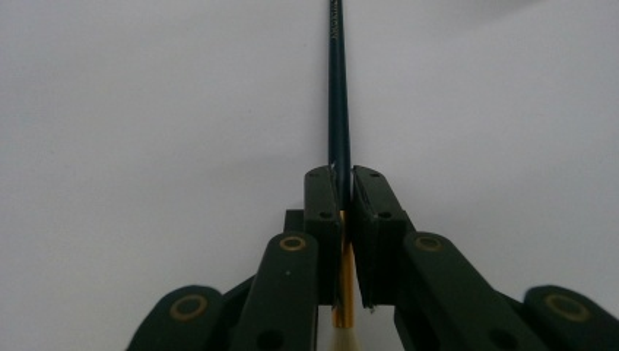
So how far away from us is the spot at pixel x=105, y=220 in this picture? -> 12 cm
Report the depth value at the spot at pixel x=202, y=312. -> 5 cm
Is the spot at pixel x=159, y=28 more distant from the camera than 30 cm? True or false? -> False
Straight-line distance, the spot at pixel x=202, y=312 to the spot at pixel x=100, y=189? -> 10 cm
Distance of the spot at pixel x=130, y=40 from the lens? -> 14 cm
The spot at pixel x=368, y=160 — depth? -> 13 cm
